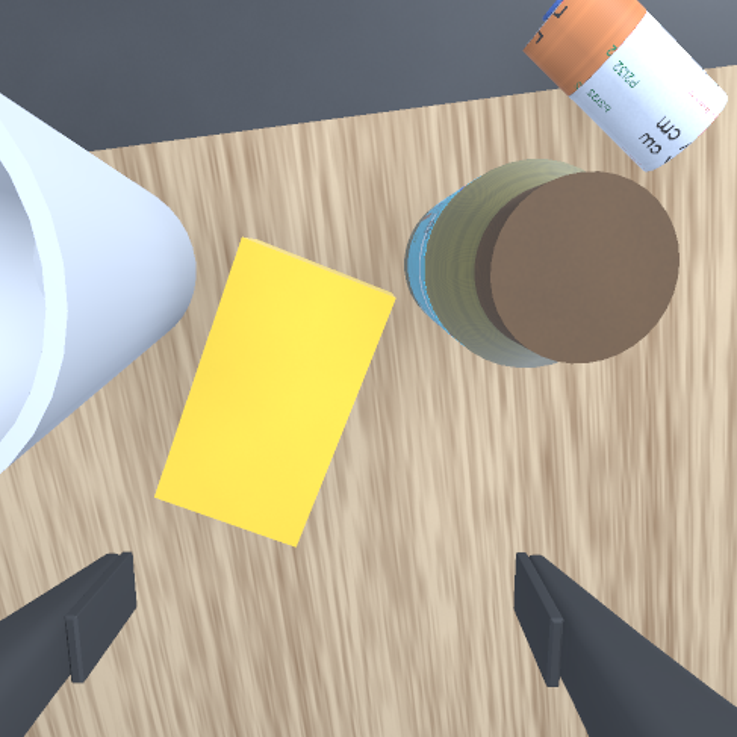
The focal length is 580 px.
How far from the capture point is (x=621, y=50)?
150 mm

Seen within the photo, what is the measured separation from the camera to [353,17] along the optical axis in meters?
0.17

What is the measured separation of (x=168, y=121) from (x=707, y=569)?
23.5 centimetres

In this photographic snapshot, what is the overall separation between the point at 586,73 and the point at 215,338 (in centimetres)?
12.2

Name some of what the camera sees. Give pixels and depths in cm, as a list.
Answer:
- battery (625, 70): 15.2 cm
- bottle (545, 264): 9.2 cm
- block (273, 391): 16.6 cm

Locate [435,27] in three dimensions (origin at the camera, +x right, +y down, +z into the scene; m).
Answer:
(0.019, -0.100, 0.172)

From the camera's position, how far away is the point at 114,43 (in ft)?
0.56

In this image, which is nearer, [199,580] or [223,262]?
[223,262]

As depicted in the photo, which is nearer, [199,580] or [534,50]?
[534,50]

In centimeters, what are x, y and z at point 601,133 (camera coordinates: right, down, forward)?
(7.1, -7.1, 17.8)

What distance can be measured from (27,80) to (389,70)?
10.7cm

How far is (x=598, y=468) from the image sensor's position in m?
0.20

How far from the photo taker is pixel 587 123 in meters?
0.18

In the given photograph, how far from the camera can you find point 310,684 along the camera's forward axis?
0.699 ft

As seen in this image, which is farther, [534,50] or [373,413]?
[373,413]

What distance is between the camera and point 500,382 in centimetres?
19.2

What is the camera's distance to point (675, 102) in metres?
0.15

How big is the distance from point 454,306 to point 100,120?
130mm
